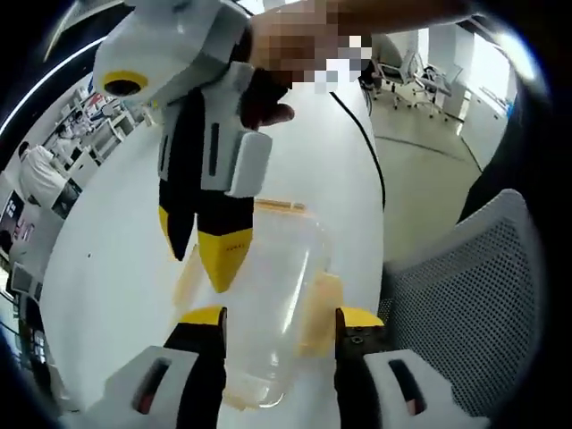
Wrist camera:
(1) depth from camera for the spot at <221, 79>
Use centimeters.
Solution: The spot at <221, 79> sits about 7 cm away.
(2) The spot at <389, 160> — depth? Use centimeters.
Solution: It's about 147 cm away.
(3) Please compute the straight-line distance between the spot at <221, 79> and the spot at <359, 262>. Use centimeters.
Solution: Looks like 22 cm.
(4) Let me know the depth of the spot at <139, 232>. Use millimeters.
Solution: The camera is 289 mm from the spot at <139, 232>.
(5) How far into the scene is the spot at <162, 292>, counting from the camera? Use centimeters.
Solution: 22 cm from the camera.
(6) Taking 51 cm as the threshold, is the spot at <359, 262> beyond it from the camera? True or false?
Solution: False
